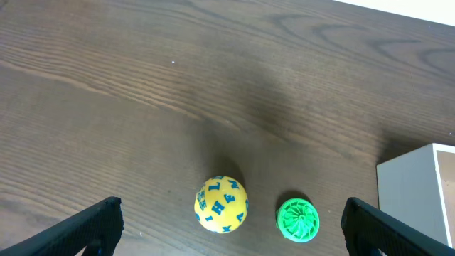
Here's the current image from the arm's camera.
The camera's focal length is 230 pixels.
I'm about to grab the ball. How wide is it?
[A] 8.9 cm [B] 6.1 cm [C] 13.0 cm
B
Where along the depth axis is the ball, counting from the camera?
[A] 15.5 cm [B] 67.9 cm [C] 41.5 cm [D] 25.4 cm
D
